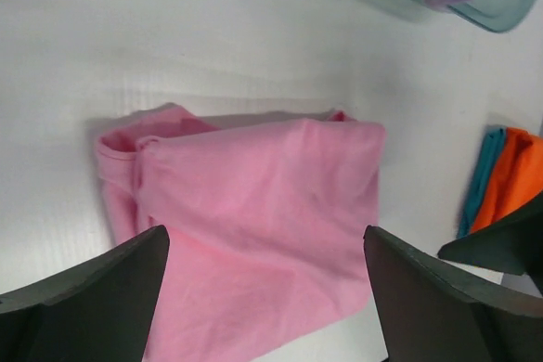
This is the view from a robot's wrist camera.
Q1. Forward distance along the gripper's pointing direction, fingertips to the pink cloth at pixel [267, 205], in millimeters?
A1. 90 millimeters

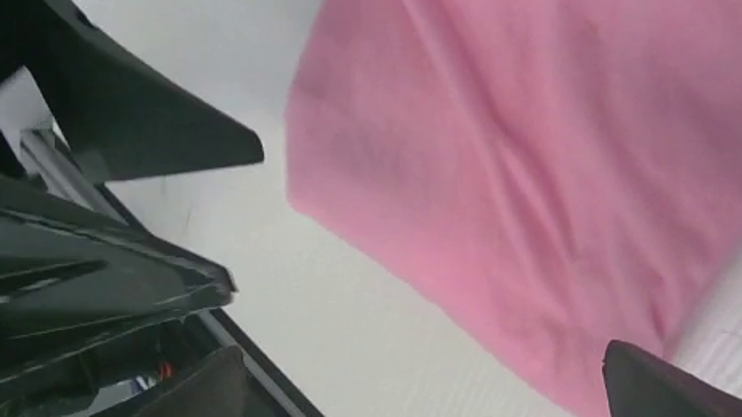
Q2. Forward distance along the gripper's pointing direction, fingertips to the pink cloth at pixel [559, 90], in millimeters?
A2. 161 millimeters

